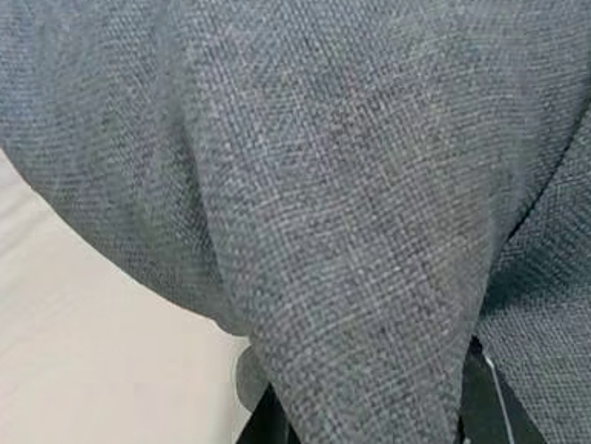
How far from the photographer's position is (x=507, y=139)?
0.088 meters

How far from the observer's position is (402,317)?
0.222 feet

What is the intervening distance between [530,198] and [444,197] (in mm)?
32

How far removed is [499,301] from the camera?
105 millimetres

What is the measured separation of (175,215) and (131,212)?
0.013 metres

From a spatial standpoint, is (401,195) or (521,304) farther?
(521,304)

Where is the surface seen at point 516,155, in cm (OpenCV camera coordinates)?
(3.2, -1.0, 9.1)

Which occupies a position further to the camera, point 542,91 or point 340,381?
point 542,91

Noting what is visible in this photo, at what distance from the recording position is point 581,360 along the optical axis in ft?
0.320

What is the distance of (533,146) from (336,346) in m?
0.050

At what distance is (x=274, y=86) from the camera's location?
8.0cm

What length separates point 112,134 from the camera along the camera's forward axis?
0.334 feet

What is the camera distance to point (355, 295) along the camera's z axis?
0.068 meters

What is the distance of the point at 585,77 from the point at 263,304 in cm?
6.9

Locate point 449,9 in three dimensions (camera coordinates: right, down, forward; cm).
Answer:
(2.2, -3.0, 8.9)

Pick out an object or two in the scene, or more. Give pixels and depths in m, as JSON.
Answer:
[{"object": "cloth", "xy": [375, 430], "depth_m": 0.064}]

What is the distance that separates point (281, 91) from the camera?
80mm
